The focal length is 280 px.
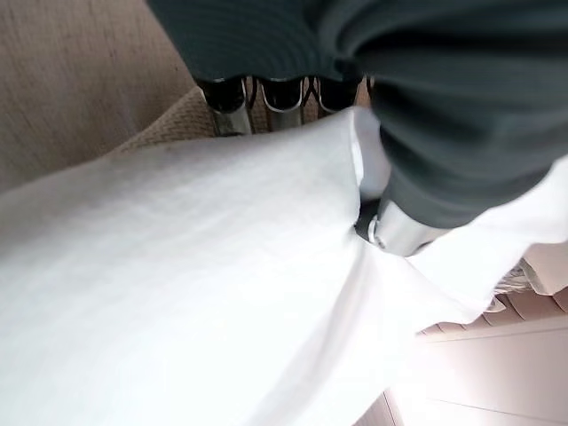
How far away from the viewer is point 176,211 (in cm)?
11.5

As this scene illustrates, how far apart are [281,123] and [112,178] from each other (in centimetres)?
7.8

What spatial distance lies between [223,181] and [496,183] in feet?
0.316

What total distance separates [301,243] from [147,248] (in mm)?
65

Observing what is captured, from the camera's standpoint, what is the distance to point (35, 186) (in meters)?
0.108

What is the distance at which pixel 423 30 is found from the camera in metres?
0.051

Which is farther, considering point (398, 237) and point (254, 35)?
point (398, 237)

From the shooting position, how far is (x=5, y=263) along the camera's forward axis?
95 mm

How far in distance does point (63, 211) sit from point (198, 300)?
0.061 m

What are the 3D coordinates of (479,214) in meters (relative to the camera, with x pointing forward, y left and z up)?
(0.096, -0.065, 0.005)

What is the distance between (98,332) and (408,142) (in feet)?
0.409

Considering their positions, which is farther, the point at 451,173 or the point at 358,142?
the point at 358,142

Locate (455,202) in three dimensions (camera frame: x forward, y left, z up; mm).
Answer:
(87, -51, 8)

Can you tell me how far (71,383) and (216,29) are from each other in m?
0.126

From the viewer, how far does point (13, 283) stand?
96 mm

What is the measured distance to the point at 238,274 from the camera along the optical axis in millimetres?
125

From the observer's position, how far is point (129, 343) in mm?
110

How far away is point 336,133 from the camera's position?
130mm

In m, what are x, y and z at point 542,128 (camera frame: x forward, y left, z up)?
(0.059, -0.054, 0.022)

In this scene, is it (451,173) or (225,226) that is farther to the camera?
(225,226)

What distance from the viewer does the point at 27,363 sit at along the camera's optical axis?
0.311 ft
